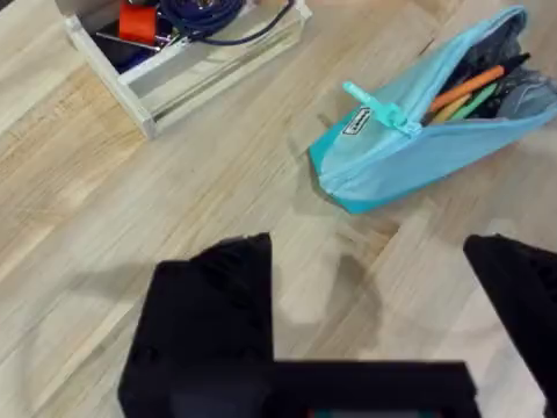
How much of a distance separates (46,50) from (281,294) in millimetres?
303

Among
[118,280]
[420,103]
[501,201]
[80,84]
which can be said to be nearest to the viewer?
[420,103]

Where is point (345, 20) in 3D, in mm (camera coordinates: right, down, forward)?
(69, -194, 437)

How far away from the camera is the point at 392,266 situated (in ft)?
1.271

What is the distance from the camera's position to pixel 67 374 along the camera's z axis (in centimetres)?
32.6

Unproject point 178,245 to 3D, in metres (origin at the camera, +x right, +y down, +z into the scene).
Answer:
(-0.086, 0.031, 0.361)

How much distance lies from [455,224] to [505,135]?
97mm

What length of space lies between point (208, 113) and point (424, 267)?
24.5cm

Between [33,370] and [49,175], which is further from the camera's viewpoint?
[49,175]

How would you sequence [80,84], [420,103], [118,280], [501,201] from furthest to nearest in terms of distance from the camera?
[501,201] → [80,84] → [118,280] → [420,103]

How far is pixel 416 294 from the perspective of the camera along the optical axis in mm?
385

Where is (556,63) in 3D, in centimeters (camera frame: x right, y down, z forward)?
(30.5, -15.9, 46.7)

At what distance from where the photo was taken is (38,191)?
1.157 feet

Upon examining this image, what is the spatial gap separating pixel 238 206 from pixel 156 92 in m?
0.126

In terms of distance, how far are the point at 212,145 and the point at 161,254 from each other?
108 millimetres

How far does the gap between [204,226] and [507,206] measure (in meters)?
0.296

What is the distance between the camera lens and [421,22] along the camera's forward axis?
0.451 metres

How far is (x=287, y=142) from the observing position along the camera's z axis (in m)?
0.398

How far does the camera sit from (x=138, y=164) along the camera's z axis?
0.371 metres

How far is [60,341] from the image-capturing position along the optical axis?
1.085 ft

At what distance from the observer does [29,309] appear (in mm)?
332

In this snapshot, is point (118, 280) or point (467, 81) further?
point (467, 81)

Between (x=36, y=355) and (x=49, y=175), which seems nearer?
(x=36, y=355)
